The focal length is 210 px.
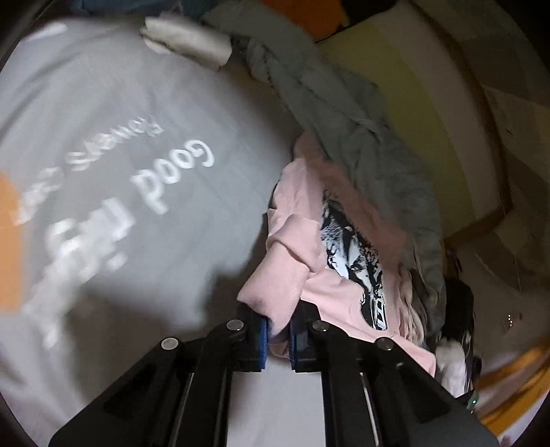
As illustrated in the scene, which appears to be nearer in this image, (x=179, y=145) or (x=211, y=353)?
(x=211, y=353)

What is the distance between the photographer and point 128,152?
5.11 inches

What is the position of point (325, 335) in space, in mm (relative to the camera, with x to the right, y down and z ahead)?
(19, 40, 72)

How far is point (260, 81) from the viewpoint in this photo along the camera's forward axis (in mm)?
454

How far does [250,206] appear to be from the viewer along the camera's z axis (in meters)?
0.220

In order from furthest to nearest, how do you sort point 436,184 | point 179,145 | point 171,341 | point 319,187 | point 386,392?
point 436,184
point 319,187
point 179,145
point 171,341
point 386,392

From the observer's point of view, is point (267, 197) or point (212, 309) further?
point (267, 197)

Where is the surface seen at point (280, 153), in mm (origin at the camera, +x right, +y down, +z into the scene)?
(10, -129, 341)

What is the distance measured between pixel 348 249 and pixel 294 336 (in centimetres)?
30.7

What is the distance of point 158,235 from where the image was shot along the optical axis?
13.1 cm

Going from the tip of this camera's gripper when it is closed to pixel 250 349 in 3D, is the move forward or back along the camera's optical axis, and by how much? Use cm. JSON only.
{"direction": "back", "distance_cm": 6.1}

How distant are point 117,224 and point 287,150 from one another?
321 millimetres

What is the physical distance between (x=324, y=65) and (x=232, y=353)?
0.779m

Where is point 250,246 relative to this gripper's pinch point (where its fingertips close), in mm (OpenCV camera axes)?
(-22, -20, 65)

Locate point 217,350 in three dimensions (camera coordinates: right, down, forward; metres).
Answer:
(-0.020, 0.041, 0.062)

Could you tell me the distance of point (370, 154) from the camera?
0.572 metres

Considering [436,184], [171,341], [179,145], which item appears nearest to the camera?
[171,341]

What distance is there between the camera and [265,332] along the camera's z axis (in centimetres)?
8.0

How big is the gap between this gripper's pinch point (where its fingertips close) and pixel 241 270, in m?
0.052

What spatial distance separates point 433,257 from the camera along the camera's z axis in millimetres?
691

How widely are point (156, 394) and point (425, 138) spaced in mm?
1297

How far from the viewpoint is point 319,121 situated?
0.540m

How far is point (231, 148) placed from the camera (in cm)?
23.9

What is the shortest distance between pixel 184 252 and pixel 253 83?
18.16 inches

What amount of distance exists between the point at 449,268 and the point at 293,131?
1.303 m

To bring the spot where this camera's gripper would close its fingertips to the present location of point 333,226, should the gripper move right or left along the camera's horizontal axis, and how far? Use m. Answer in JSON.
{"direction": "right", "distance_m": 0.101}

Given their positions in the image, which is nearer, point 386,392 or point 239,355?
point 386,392
